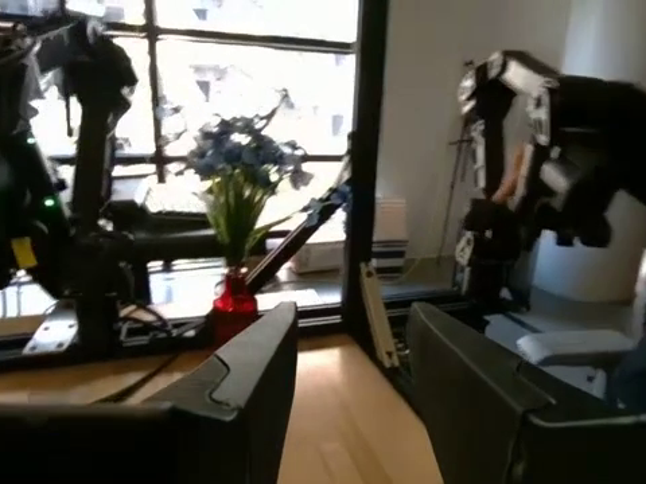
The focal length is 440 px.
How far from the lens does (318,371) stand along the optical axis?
0.560m

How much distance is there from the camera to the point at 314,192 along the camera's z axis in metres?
0.606

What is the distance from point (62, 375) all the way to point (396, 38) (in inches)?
129.43

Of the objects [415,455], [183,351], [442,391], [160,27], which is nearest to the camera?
[442,391]

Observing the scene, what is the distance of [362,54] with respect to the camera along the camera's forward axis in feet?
1.827

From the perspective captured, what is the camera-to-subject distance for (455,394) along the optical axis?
75mm

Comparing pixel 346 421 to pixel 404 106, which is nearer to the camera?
pixel 346 421

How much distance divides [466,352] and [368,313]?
0.554m

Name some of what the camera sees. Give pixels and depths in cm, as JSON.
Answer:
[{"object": "red vase", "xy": [234, 308], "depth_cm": 60.2}]

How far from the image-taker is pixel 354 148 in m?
0.588

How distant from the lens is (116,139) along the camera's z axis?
1.733 feet

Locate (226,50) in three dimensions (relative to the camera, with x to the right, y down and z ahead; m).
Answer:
(-0.686, -1.360, 3.068)

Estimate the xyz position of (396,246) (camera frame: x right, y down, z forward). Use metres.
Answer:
(0.570, 0.037, 3.436)

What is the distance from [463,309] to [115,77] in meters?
0.612

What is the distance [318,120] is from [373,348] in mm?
2996

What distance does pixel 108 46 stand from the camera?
48.9 centimetres

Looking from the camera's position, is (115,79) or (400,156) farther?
(400,156)

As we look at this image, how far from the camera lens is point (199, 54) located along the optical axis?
3.014 m
